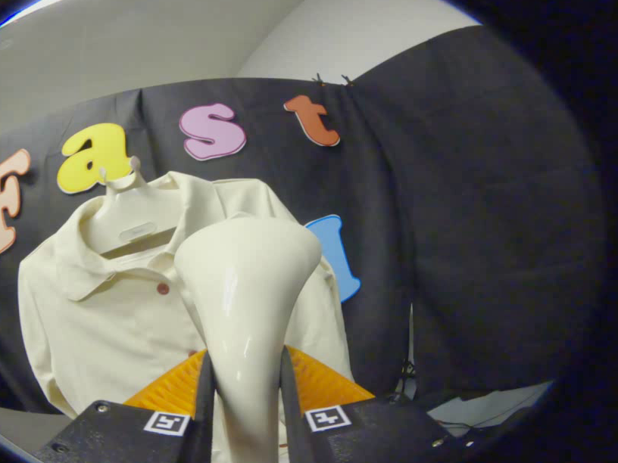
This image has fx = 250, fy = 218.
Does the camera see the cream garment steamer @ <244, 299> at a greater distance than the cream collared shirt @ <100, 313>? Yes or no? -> no
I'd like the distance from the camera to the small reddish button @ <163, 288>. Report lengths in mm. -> Roughly 221 mm.
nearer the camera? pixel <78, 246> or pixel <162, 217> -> Pixel <78, 246> is nearer the lens.
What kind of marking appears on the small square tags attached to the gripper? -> Each tag bears a black-and-white fiducial pattern.
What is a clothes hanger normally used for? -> Hanging up clothes
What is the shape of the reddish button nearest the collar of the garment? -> Round
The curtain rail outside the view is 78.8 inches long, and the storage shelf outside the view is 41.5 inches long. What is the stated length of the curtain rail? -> 78.8 inches
